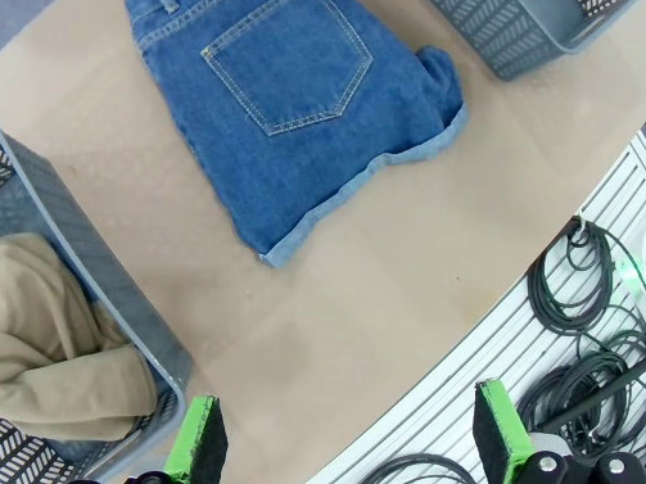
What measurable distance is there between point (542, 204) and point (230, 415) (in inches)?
16.45

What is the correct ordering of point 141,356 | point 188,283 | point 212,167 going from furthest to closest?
point 188,283
point 212,167
point 141,356

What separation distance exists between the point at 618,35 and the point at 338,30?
43.6cm

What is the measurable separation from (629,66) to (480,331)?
0.449 m

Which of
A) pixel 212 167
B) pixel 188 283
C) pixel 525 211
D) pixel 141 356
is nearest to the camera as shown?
pixel 141 356

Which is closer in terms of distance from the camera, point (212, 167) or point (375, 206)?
point (212, 167)

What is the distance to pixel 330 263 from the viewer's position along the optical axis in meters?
0.464

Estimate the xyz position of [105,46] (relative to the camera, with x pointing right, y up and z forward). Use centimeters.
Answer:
(-23.5, 21.1, 43.4)

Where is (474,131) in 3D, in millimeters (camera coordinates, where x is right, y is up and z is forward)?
(168, 123, 488)

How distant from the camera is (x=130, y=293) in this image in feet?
1.334

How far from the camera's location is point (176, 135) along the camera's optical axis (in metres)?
0.444

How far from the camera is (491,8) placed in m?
0.407

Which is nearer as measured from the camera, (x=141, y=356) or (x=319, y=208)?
(x=141, y=356)

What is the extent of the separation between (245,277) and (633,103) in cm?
56.2

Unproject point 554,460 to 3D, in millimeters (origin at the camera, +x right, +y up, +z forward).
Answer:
(51, -49, 87)

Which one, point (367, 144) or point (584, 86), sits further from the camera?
point (584, 86)

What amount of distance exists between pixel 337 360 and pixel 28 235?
1.078 feet

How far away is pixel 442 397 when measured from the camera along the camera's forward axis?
0.627 metres

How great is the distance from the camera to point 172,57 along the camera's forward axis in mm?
412

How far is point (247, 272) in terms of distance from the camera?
0.452 meters

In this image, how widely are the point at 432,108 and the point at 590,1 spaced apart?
0.326 metres

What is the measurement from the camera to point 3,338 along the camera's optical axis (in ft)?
0.943

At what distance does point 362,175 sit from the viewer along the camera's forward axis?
0.455 meters
